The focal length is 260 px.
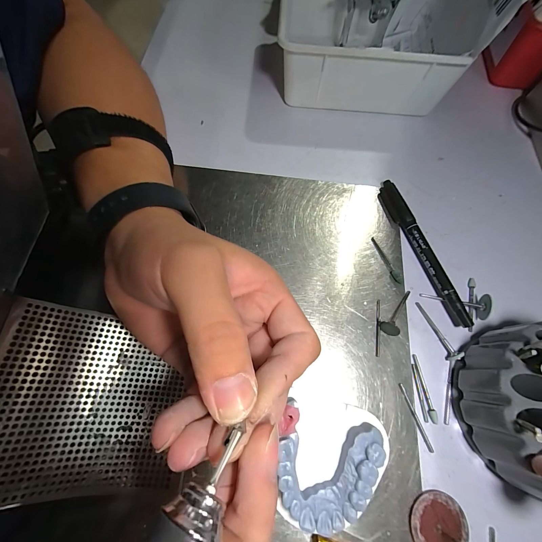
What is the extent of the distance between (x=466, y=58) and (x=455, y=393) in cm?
26.9

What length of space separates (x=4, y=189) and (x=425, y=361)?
0.977ft

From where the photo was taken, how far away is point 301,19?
31.7cm

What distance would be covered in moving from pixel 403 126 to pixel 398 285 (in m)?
0.17

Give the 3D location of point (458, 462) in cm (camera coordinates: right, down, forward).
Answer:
(12.2, 12.5, 17.1)

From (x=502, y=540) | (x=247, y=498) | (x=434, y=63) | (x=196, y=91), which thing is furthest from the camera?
(x=196, y=91)

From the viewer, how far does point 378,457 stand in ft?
0.47

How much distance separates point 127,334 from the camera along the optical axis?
174 millimetres

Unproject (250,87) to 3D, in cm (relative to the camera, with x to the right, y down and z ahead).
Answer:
(-2.2, -20.4, 29.0)

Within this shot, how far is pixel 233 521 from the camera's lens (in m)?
0.09

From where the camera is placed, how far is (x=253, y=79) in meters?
0.29

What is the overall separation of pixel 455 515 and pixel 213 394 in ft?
0.60

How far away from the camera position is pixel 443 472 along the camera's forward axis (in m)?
0.17

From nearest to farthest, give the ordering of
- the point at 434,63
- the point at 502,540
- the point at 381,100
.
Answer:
1. the point at 502,540
2. the point at 434,63
3. the point at 381,100

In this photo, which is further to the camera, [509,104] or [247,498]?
[509,104]

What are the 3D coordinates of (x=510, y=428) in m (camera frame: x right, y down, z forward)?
(0.128, 0.084, 0.139)

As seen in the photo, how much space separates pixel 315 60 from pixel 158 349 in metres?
0.26

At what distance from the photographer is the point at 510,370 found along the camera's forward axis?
14.8cm

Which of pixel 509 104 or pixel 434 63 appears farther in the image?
pixel 509 104

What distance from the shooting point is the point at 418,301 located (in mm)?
209

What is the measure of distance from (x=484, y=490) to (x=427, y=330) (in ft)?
0.33

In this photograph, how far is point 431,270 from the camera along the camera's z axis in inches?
8.17

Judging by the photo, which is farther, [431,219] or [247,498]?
[431,219]
